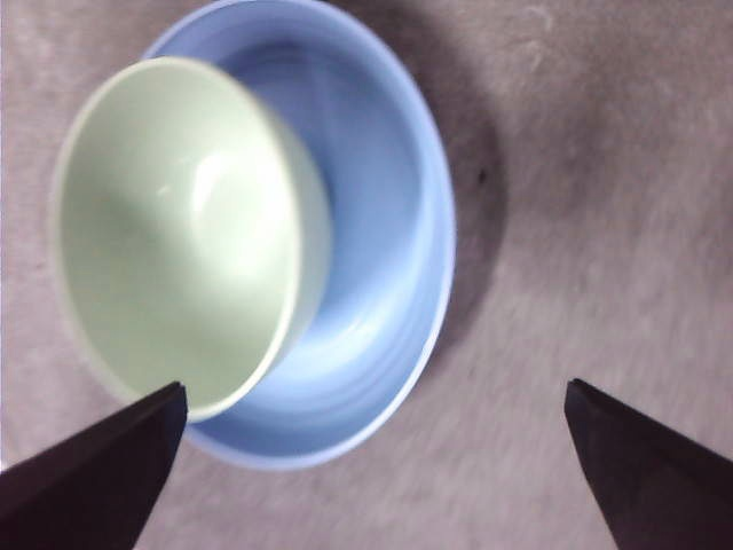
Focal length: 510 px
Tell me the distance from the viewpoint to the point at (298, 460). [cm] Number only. 22.4
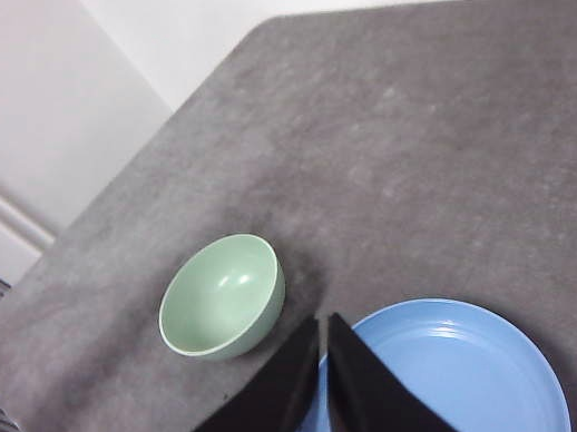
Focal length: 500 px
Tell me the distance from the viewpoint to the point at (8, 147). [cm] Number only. 134.0
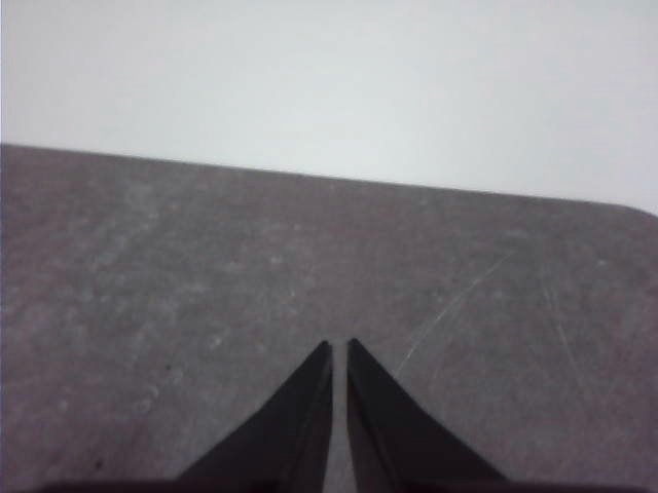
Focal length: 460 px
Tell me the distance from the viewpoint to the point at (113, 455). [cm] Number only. 26.5
